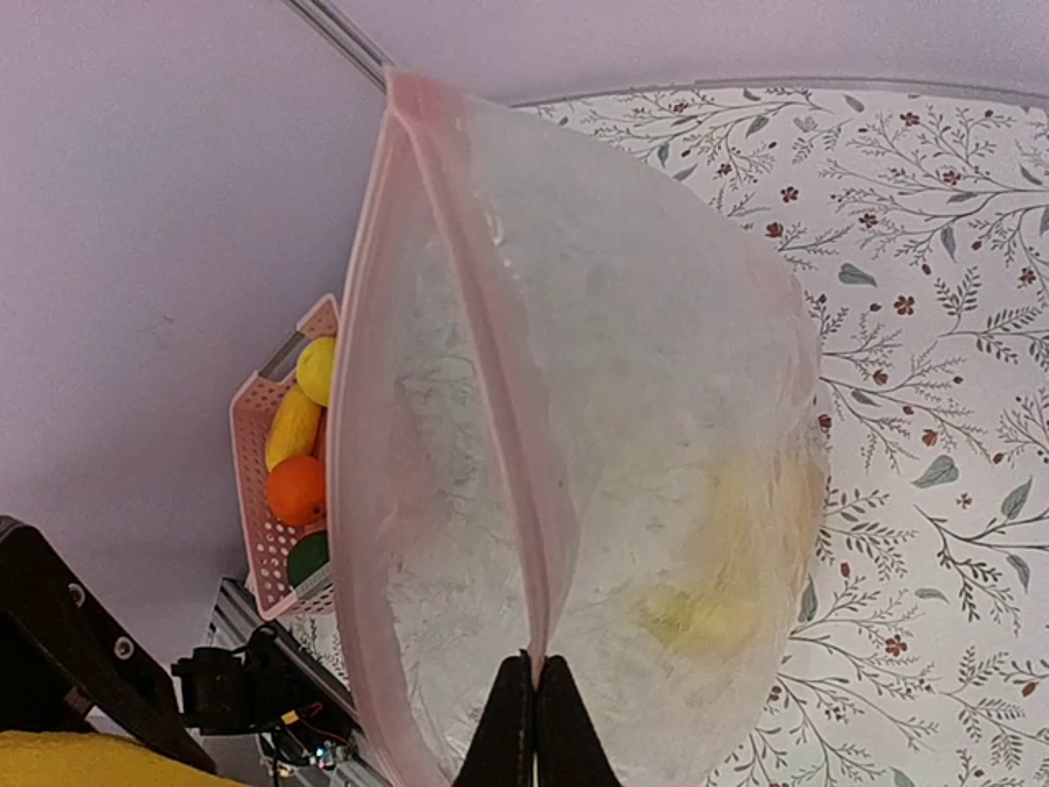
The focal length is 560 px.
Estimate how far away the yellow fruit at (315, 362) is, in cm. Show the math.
Physical size ≈ 6.6 cm
Edges: (311, 399), (318, 339)
Size in the image = sqrt((318 - 311)^2 + (399 - 339)^2) = 60 px
Depth = focal length * physical size / size in the image = 560 * 6.6 / 60 = 61.6 cm
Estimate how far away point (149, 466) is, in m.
0.560
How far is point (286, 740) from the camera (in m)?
0.468
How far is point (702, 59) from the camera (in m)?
0.502
